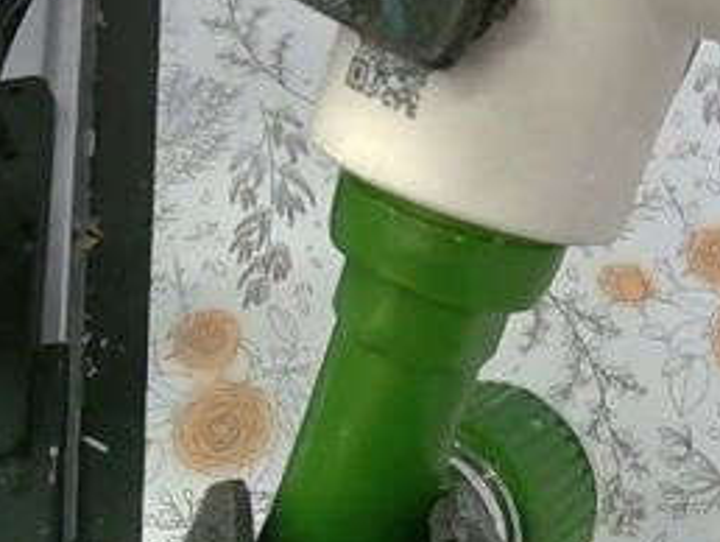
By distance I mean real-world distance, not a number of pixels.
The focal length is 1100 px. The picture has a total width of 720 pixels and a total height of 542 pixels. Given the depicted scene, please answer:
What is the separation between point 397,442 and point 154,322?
32.0cm

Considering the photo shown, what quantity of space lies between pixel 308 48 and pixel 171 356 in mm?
171

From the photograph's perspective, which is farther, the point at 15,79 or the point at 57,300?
the point at 15,79

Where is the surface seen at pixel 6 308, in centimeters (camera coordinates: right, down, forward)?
(-14.1, 1.6, 43.8)

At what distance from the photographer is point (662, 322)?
1.333ft

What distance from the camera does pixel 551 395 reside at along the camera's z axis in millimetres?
394

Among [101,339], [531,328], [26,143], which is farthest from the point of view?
[26,143]

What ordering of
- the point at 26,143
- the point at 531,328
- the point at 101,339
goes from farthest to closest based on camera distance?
the point at 26,143
the point at 101,339
the point at 531,328

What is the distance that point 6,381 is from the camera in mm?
417

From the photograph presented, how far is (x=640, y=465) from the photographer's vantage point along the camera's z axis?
373 millimetres

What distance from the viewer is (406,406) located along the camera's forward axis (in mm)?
127

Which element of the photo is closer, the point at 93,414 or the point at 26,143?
the point at 93,414

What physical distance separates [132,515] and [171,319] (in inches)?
3.26

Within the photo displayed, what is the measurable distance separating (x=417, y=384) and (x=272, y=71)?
1.329ft

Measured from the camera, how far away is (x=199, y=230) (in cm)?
46.3

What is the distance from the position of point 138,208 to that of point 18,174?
0.054 meters

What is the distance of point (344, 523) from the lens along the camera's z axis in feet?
0.437

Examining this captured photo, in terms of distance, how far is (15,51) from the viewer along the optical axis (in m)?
0.546

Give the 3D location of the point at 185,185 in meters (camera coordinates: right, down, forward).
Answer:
(-0.075, -0.036, 0.479)

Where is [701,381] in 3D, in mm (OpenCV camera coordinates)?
(123, 40, 390)

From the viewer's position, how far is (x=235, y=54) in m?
0.524
